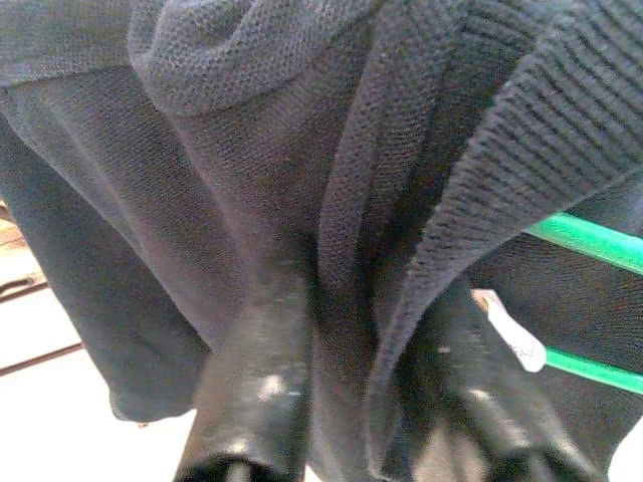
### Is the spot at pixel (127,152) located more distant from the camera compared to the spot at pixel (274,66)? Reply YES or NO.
YES.

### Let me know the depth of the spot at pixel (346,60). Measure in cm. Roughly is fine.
The distance from the camera to the spot at pixel (346,60) is 6 centimeters.

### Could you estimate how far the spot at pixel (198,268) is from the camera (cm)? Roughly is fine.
The spot at pixel (198,268) lies at roughly 12 centimeters from the camera.

